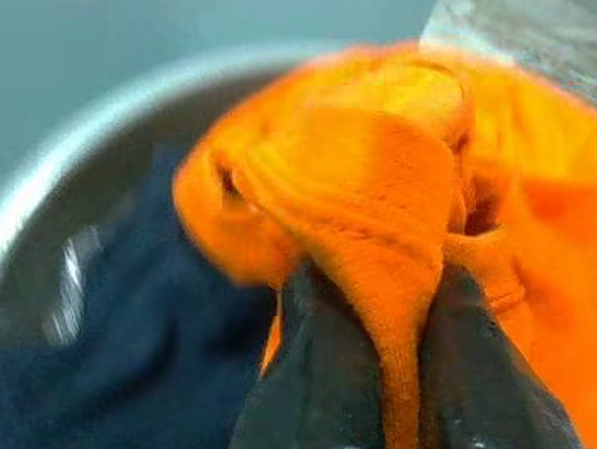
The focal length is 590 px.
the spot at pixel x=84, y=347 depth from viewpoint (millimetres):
173
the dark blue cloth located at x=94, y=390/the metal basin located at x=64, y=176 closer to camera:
dark blue cloth
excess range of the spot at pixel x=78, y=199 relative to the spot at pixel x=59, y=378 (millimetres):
65
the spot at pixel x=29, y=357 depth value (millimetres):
167
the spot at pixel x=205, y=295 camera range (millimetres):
176
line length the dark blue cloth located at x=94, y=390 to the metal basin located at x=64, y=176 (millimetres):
91
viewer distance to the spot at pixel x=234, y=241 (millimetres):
160
